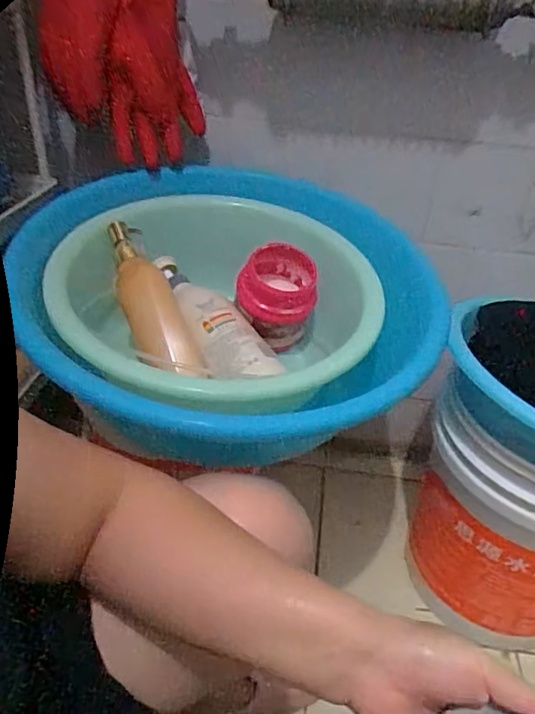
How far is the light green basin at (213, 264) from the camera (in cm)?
64.9
